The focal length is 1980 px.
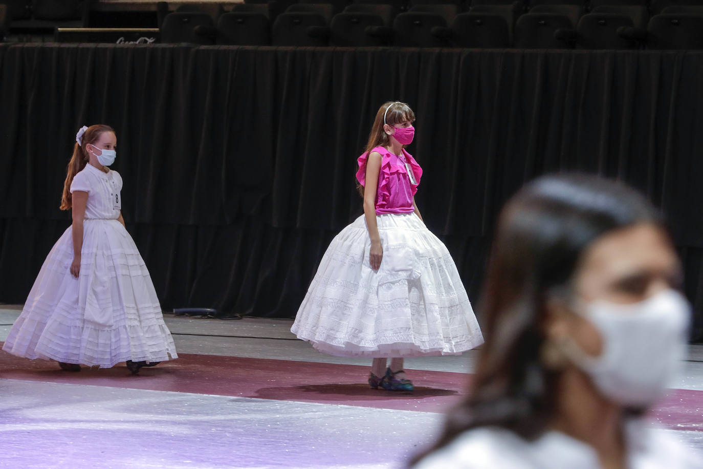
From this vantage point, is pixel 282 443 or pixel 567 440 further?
pixel 282 443

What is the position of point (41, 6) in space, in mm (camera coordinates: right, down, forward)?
(-3179, -2334, 20328)

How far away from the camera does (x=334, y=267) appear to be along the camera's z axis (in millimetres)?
10297

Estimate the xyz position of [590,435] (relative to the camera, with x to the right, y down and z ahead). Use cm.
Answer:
(17, 14, 141)

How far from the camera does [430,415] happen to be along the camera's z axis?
895 cm

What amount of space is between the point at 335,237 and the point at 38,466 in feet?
12.7

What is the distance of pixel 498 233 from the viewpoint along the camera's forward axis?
1463 mm

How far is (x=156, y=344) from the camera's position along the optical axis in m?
11.1

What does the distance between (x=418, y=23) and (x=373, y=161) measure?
6.79m

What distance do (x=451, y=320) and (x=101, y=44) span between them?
8808 mm

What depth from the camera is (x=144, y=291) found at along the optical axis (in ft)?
36.9

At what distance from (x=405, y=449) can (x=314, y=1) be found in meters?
12.4

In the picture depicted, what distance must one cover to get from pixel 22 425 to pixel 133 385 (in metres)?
2.23

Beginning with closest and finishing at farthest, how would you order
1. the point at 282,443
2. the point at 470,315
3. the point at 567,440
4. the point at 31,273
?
the point at 567,440, the point at 282,443, the point at 470,315, the point at 31,273

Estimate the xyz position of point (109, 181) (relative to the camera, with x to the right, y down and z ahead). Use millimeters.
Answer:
(-1369, -300, 11219)

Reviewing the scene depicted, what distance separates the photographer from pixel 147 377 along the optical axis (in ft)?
35.8

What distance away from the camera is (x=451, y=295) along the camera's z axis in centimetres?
1026

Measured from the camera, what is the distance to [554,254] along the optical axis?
1369 mm

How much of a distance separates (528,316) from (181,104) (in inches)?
653

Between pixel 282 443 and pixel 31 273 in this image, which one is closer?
pixel 282 443

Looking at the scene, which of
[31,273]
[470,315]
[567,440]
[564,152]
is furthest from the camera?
[31,273]

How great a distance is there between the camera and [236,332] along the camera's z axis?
51.0 ft

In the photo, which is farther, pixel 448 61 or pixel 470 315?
pixel 448 61
